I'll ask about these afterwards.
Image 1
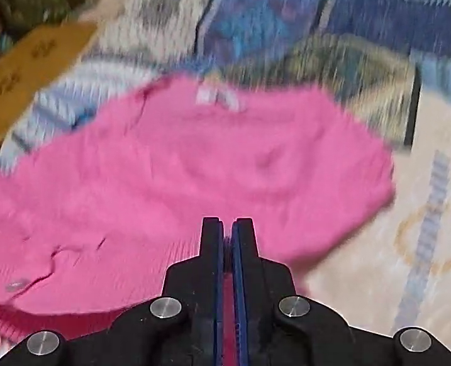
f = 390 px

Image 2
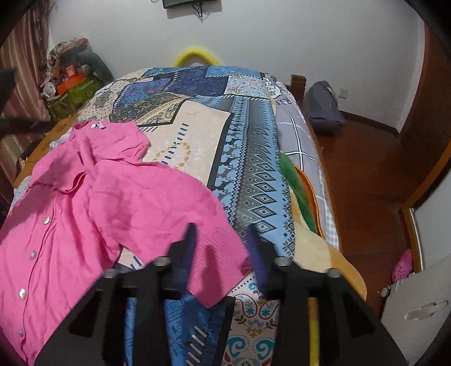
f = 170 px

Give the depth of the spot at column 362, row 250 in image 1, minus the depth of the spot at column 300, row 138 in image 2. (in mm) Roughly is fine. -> -70 mm
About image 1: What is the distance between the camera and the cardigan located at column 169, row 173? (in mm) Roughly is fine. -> about 312 mm
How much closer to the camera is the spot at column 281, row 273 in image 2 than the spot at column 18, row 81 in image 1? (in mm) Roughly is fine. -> 692 mm
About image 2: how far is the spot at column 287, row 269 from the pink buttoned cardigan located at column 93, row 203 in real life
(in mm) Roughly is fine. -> about 209 mm
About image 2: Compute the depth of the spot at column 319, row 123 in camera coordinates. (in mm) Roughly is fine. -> about 991 mm
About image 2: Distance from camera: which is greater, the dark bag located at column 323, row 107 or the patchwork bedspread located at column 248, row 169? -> the dark bag
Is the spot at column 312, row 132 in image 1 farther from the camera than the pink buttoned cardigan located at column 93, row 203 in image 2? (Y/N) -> Y
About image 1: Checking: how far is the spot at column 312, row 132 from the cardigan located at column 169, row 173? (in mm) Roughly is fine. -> about 123 mm
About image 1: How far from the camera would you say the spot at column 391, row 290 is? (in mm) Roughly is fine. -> about 230 mm
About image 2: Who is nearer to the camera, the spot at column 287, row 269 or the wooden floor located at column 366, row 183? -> the spot at column 287, row 269
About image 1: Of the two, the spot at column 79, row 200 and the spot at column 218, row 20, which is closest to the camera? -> the spot at column 79, row 200
